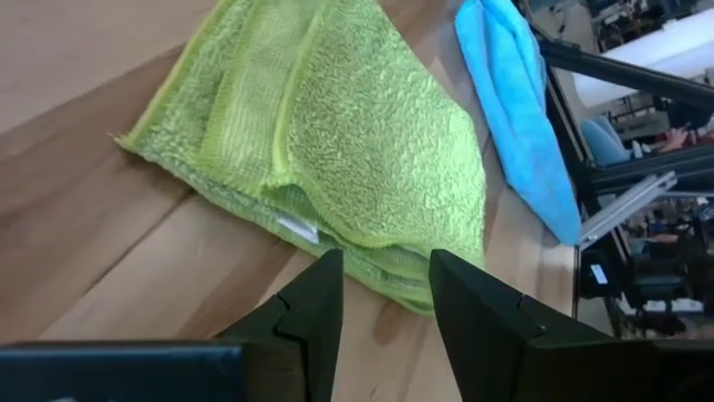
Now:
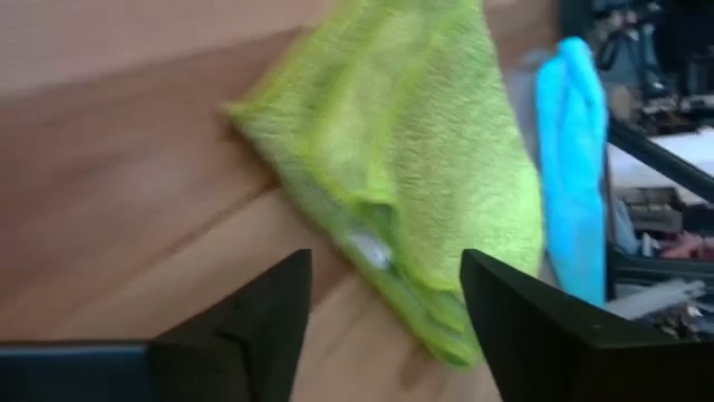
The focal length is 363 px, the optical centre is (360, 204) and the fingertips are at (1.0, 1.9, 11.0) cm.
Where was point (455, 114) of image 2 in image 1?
[361, 84]
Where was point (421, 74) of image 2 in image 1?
[309, 57]
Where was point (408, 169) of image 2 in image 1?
[321, 147]
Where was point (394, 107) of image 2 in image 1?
[289, 95]
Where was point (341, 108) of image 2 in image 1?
[232, 111]
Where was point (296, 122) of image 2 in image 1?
[190, 135]
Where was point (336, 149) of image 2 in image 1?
[234, 148]
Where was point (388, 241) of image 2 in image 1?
[312, 215]
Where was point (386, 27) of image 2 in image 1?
[262, 24]
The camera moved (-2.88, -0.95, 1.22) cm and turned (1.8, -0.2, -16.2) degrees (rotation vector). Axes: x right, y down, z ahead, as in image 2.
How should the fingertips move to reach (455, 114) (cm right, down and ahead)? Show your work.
Match in image 1: (361, 84)
Lens distortion: small
With the camera's turn undone = (361, 84) rotated by (-1.8, 0.2, 16.2) degrees = (394, 102)
Disparity in x = 394 - 455 = -61 px
Pixels from centre = 394 - 360 = 34 px
Depth = (focal length * move right - pixels from centre * move ahead) / disparity = (363 * (-2.88) - 34 * 1.22) / (-61) = (-1045.44 - 41.48) / (-61) = -1086.92 / (-61) = 17.8 cm
Right of the camera = (x - centre x) * depth / focal length = (455 - 360) * 17.8 / 363 = 4.7 cm
Down from the camera = (y - centre y) * depth / focal length = (114 - 204) * 17.8 / 363 = -4.4 cm
Offset = (right, down, depth) - fingertips = (4.7, -4.4, 17.8) - (1.0, 1.9, 11.0) = (3.7, -6.3, 6.8) cm
If I closed now, would that point be between the fingertips? no
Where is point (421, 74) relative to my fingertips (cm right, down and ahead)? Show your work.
Match in image 1: (309, 57)
Lens distortion: small
With the camera's turn undone = (309, 57) rotated by (-1.8, 0.2, 16.2) degrees = (352, 62)
Disparity in x = 352 - 421 = -69 px
Pixels from centre = 352 - 360 = -8 px
Depth = (focal length * move right - pixels from centre * move ahead) / disparity = (363 * (-2.88) - (-8) * 1.22) / (-69) = (-1045.44 - (-9.76)) / (-69) = -1035.68 / (-69) = 15.0 cm
Right of the camera = (x - centre x) * depth / focal length = (421 - 360) * 15.0 / 363 = 2.5 cm
Down from the camera = (y - centre y) * depth / focal length = (74 - 204) * 15.0 / 363 = -5.4 cm
Offset = (right, down, depth) - fingertips = (2.5, -5.4, 15.0) - (1.0, 1.9, 11.0) = (1.5, -7.3, 4.0) cm
If I closed now, would that point be between the fingertips? no
